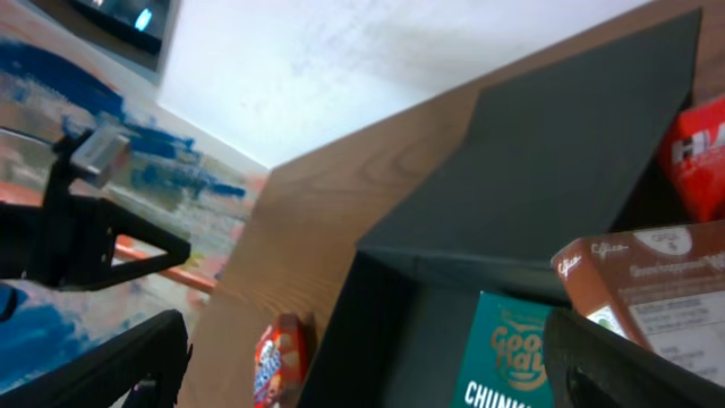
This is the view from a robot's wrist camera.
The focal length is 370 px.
> Left/right offset of the brown biscuit-stick box at (x=642, y=277) with respect to the end effector? Tell me briefly.
Maybe 11 cm right.
> Depth estimate for the brown biscuit-stick box at (x=642, y=277), please. Answer in a sentence.
Its depth is about 14 cm.
